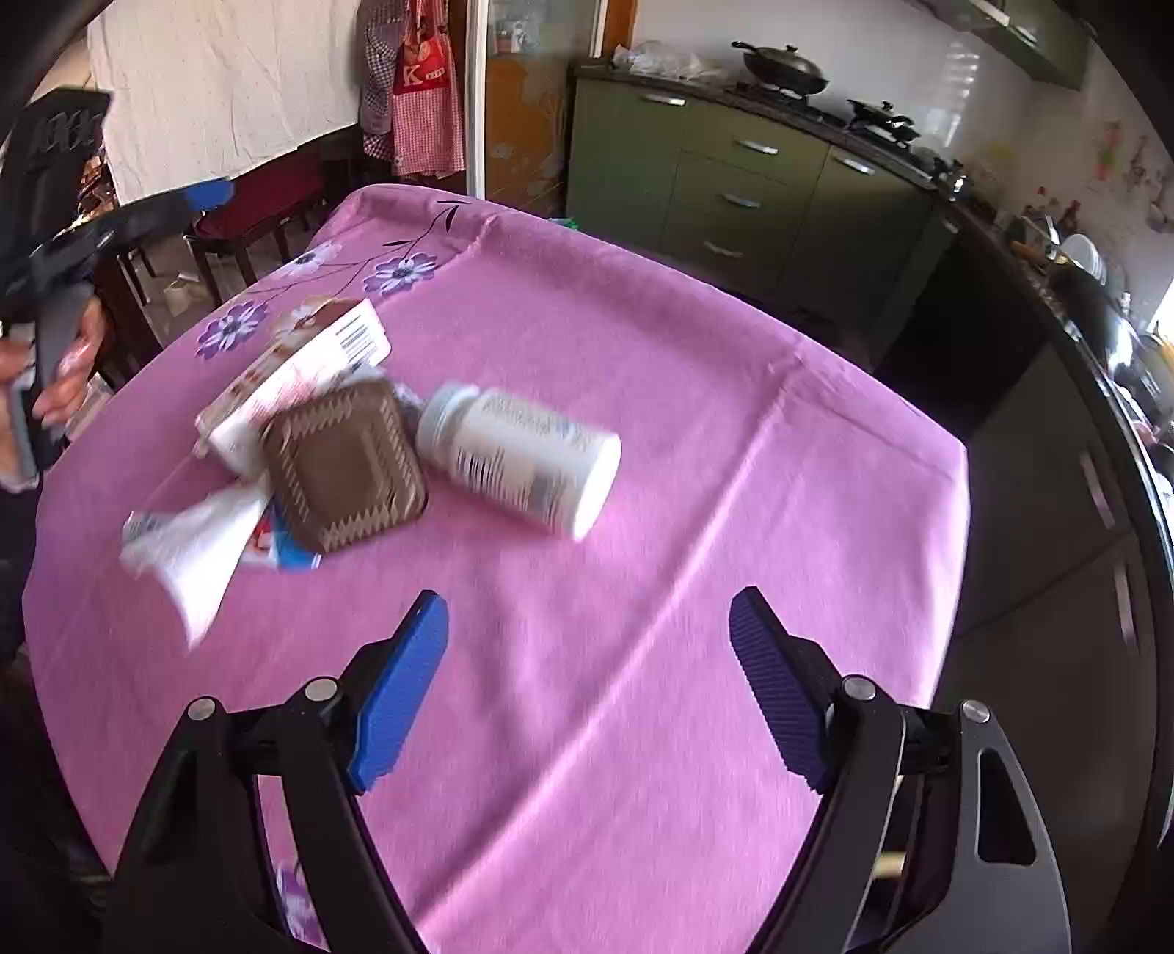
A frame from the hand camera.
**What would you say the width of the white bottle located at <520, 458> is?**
About 2 in

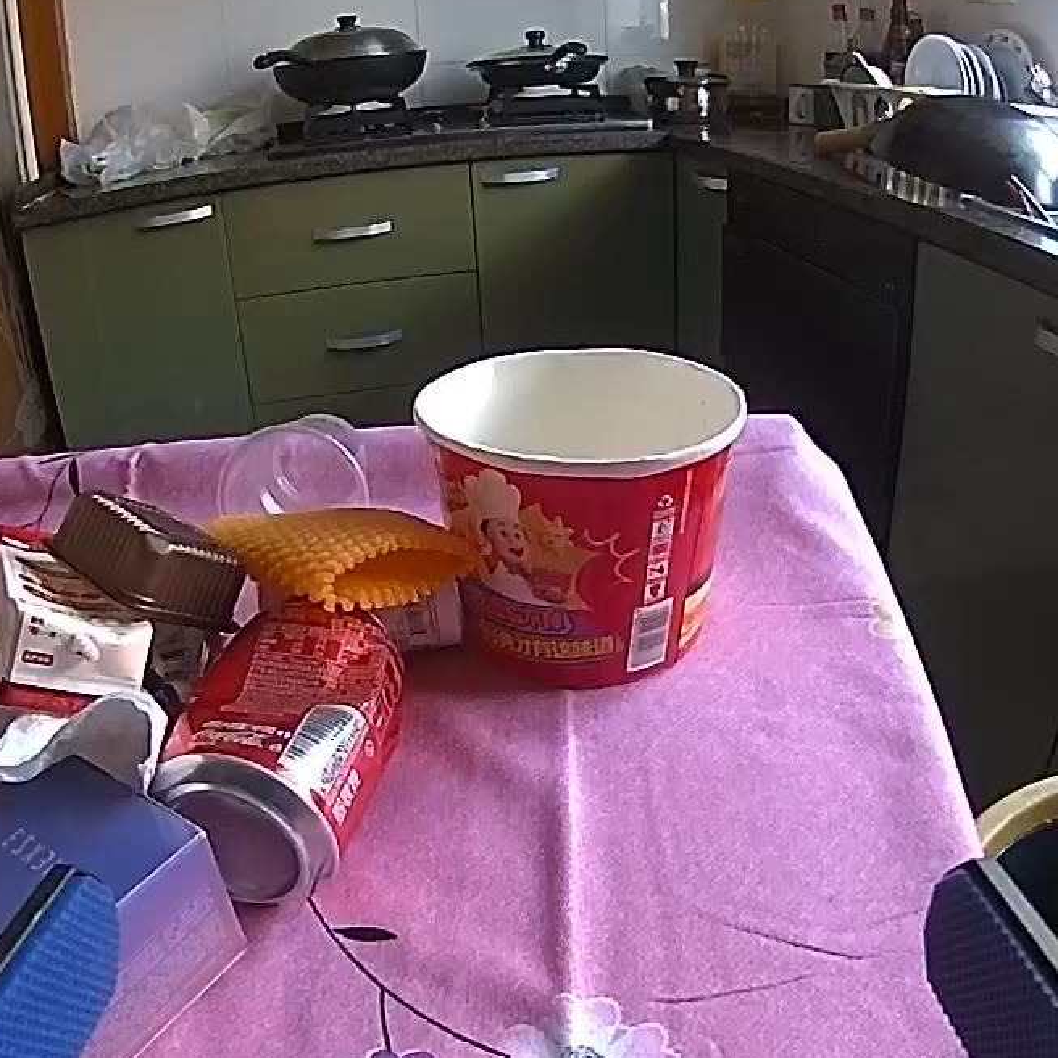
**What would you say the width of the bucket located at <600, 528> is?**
About 4 in

